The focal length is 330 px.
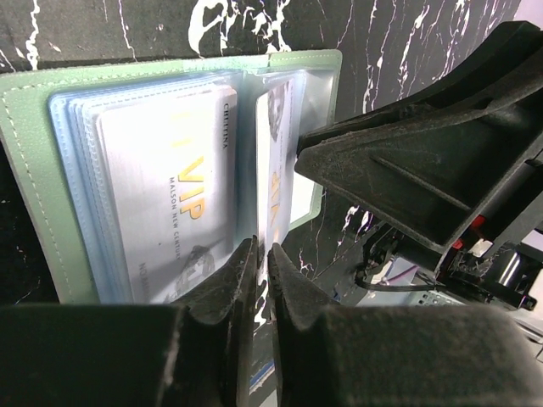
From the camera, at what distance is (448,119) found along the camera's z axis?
13.5 cm

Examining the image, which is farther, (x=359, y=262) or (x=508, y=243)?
(x=359, y=262)

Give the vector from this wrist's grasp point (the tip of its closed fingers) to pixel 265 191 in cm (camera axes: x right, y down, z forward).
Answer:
(0.2, -2.6, 1.2)

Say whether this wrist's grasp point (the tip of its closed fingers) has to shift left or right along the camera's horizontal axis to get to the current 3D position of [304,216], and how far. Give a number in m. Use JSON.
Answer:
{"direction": "right", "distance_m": 0.027}

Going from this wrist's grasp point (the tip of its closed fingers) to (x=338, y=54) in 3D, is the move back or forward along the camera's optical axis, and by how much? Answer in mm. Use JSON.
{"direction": "forward", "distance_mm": 36}

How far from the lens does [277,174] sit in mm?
169

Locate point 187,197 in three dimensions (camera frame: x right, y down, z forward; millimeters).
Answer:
(-30, -3, 129)

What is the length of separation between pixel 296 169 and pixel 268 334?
6.61 inches

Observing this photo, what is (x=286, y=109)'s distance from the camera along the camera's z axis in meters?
0.156

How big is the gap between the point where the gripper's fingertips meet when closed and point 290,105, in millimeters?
70

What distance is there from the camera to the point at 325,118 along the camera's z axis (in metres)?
0.196

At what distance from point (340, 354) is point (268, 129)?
0.413 ft

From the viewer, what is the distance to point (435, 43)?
28.5 centimetres

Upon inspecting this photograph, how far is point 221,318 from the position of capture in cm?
6.4

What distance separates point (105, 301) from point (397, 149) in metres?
0.138

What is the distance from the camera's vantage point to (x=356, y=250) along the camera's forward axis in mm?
356

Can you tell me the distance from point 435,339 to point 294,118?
148mm

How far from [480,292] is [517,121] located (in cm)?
29.0

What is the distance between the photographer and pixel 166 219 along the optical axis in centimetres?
12.5

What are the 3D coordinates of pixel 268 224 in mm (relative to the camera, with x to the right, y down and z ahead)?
(2, 10, 176)

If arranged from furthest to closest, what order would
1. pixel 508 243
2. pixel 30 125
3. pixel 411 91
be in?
pixel 411 91 > pixel 508 243 > pixel 30 125

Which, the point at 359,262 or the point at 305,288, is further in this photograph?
the point at 359,262

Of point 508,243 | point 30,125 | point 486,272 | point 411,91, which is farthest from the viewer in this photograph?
point 486,272

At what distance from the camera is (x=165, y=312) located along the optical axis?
0.036 m

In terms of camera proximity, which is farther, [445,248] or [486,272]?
[486,272]

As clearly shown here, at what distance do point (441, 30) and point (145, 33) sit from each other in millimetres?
277

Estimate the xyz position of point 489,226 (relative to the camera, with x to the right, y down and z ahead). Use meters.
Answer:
(0.102, 0.010, 0.150)
